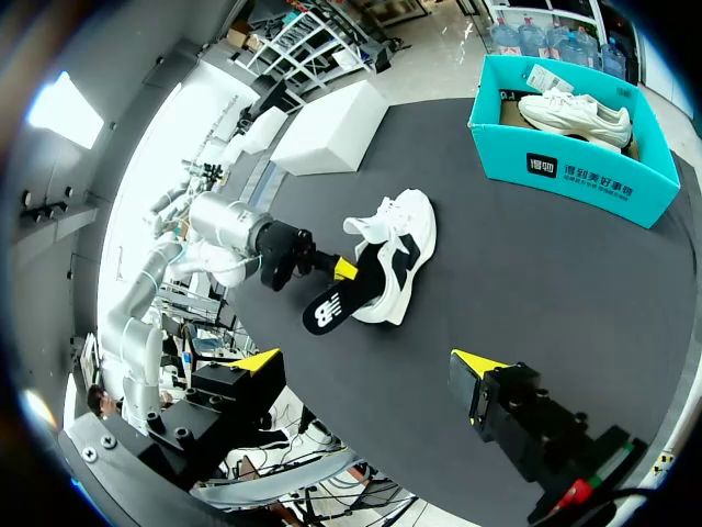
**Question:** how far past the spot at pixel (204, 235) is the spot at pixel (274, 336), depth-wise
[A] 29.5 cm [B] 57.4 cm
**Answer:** A

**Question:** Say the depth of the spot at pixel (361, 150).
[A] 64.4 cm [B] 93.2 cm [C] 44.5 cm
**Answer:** A

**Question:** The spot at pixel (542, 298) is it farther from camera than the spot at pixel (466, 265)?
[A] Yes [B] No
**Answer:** B

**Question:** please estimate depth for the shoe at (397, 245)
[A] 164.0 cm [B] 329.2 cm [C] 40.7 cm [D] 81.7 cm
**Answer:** C

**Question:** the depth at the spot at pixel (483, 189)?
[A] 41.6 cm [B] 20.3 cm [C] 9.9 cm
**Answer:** A

